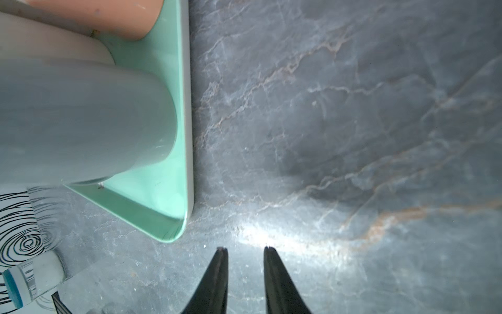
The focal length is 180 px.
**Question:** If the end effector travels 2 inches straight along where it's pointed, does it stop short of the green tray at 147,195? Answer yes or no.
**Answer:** Yes.

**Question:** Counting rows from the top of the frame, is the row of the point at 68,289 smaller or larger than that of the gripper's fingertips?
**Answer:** Larger.

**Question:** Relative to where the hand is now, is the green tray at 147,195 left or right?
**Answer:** Left.

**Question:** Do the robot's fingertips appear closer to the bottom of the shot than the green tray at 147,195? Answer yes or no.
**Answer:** Yes.

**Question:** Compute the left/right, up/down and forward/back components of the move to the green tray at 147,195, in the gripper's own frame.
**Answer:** Left: 4.4 inches / down: 1.4 inches / forward: 3.7 inches.

